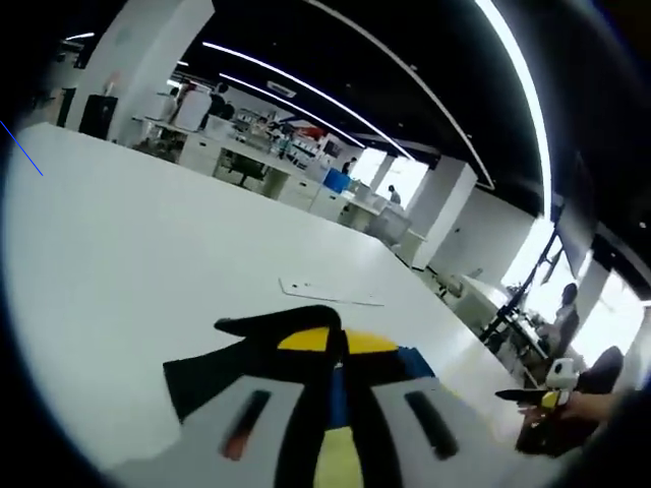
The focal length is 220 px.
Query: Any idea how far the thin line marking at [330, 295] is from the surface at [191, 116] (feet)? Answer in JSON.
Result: {"value_ft": 7.1}
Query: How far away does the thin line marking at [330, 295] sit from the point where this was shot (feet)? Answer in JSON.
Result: {"value_ft": 1.5}
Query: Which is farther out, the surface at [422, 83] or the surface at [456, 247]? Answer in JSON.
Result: {"value": "surface at [456, 247]"}
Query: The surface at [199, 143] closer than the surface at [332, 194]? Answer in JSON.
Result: {"value": true}
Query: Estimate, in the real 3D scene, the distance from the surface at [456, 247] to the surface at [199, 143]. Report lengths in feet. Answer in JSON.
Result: {"value_ft": 17.8}
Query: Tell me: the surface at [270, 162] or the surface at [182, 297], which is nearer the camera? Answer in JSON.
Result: {"value": "surface at [182, 297]"}
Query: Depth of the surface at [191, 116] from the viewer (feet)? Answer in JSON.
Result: {"value_ft": 4.9}
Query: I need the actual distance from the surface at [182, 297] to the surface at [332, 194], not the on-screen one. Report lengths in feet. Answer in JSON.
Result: {"value_ft": 7.7}
